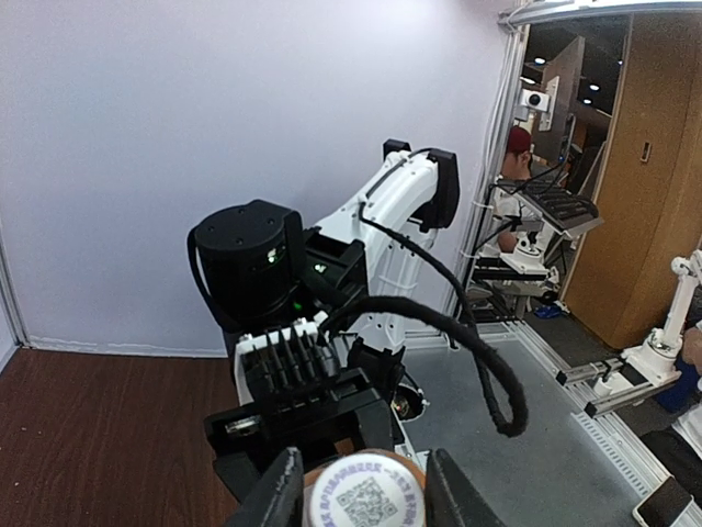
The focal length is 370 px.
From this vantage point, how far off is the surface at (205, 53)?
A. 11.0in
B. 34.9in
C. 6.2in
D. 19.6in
D
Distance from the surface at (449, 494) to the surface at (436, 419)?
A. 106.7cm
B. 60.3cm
B
